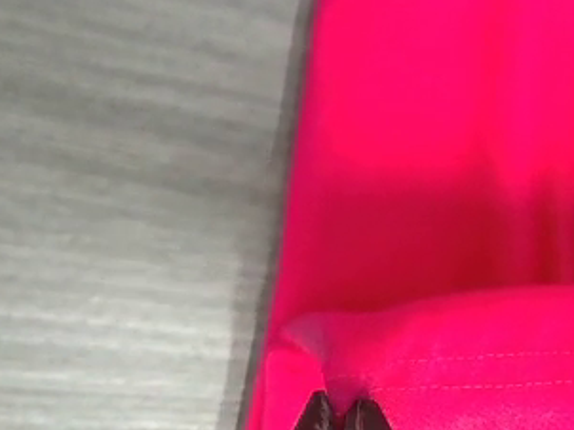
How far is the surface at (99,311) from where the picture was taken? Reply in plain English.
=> Close to 202 millimeters.
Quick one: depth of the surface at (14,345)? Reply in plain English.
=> Looks like 199 millimeters.
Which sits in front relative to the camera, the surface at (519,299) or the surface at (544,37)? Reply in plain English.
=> That's the surface at (519,299).
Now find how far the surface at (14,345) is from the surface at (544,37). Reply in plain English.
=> The distance is about 163 millimeters.
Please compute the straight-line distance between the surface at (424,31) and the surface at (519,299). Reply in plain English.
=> Just about 76 millimeters.
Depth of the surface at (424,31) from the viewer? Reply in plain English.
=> Close to 198 millimeters.
